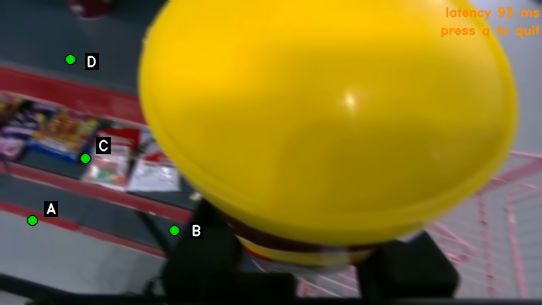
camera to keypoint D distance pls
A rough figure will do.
15 inches
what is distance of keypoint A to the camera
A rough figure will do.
45 inches
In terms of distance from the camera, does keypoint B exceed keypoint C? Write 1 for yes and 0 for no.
1
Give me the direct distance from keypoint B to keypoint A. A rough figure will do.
24 inches
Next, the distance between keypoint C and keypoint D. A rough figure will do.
19 inches
